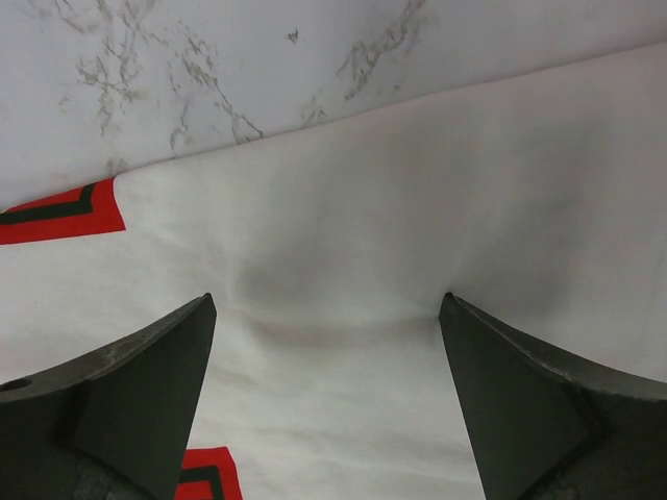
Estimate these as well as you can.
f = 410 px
- Distance from the white cloth at column 344, row 313 to the spot at pixel column 575, row 271? A rough figure will do. Tell me briefly.
- Close to 85 millimetres.
- distance from camera to the white cloth at column 344, row 313? A rough figure will do. Tell me briefly.
- The camera is 166 millimetres from the white cloth at column 344, row 313.
- What is the distance between the camera and the spot at pixel column 50, row 255? A rough figure will do. Tell me briefly.
- It's 200 millimetres away.
- I'd like to know the distance between the spot at pixel column 567, row 357 and the spot at pixel column 66, row 357. A rough figure will do. Tell me briefly.
- It comes to 235 millimetres.
- How much distance separates the camera from the spot at pixel column 325, row 79? A rough figure will do. Tell me briefly.
- About 142 millimetres.
- need distance the spot at pixel column 498, row 329 to the spot at pixel column 532, row 270
A rough figure will do. Tell me briefly.
- My estimate is 45 millimetres.
- how far is the spot at pixel column 50, row 255 from the spot at pixel column 325, row 79 in real life
A rough figure will do. Tell me briefly.
- ~161 millimetres
- the depth at the spot at pixel column 532, row 270? A rough figure will do. Tell me briefly.
- About 142 millimetres from the camera.
